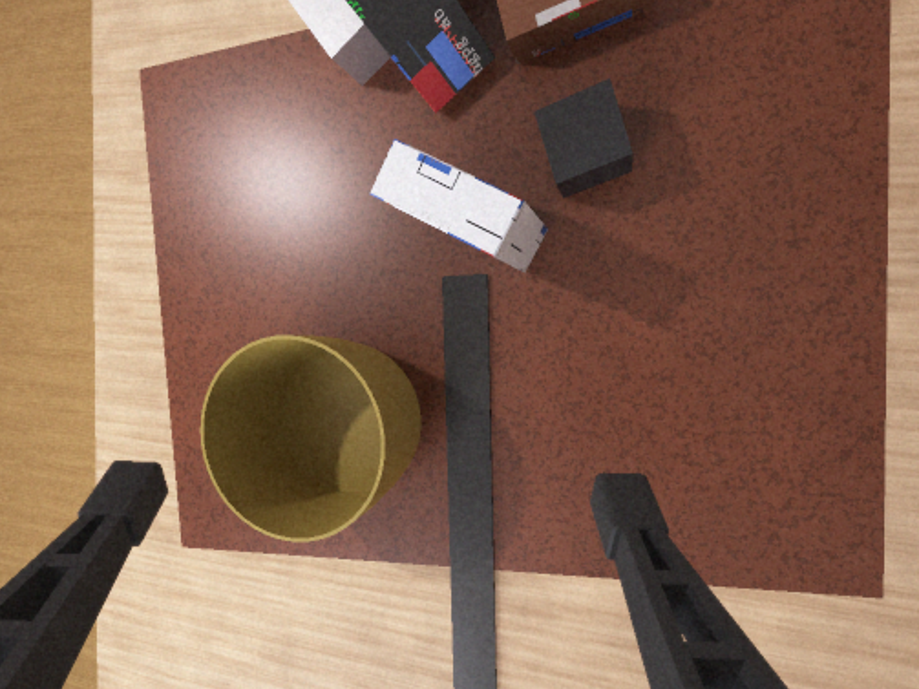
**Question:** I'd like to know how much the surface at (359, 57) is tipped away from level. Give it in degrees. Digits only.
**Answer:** 90

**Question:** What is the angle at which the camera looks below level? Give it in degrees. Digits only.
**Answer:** 75

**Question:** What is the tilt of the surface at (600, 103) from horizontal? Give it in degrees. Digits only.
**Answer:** 0

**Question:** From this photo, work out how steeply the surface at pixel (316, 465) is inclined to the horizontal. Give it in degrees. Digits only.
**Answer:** 1

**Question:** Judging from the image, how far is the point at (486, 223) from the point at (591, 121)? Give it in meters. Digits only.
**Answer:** 0.09

